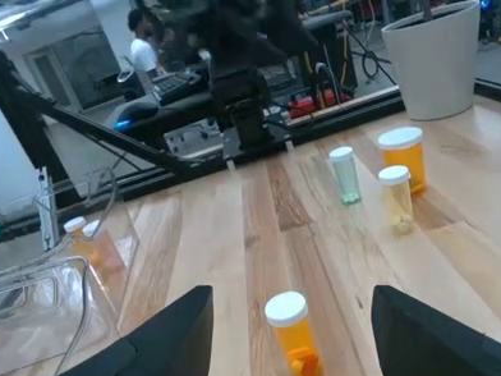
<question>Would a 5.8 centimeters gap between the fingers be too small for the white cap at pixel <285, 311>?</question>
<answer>No</answer>
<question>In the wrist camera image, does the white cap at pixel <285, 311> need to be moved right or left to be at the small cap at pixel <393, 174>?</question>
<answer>right</answer>
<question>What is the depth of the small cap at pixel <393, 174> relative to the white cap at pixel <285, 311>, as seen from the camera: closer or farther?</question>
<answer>farther</answer>
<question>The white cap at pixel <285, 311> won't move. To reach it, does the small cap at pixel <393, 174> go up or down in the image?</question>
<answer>down</answer>
